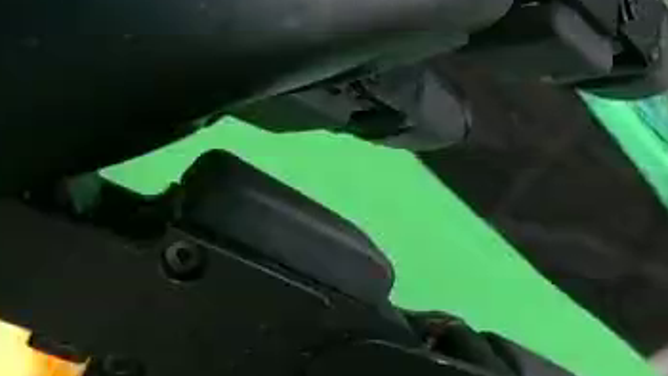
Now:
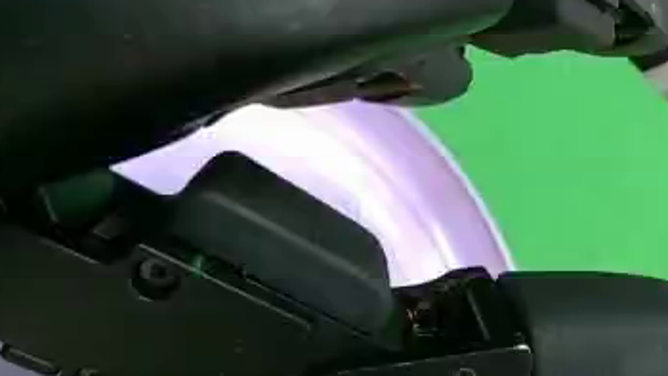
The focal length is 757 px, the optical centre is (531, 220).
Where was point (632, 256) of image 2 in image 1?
out of view
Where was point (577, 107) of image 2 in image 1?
out of view
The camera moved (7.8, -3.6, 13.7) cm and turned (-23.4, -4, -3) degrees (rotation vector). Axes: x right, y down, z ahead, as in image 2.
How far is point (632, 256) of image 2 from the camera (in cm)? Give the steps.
Same point in image 1: out of view, so can't triangulate
Depth ≈ 42.7 cm
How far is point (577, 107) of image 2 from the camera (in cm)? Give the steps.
Same point in image 1: out of view, so can't triangulate
Depth ≈ 45.4 cm
